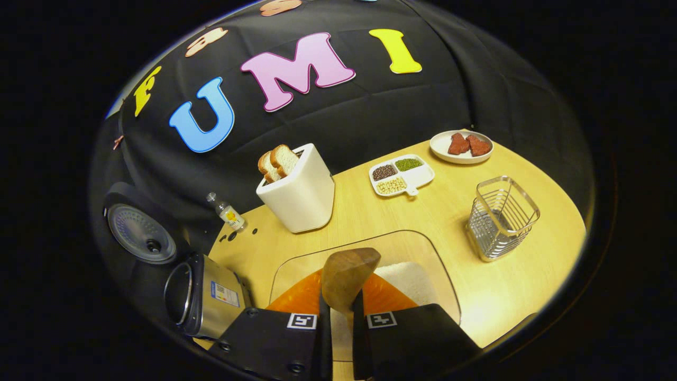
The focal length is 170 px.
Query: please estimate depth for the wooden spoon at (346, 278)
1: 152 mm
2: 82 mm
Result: 2
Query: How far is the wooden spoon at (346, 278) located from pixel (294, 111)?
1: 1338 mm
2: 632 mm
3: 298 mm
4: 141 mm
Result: 2
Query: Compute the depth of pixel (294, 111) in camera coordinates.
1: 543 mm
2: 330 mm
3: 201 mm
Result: 1
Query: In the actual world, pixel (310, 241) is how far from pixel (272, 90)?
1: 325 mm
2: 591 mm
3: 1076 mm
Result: 2
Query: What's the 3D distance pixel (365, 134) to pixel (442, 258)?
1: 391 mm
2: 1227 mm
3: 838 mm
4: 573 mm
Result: 4
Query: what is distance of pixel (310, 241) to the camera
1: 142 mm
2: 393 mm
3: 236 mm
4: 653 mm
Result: 2
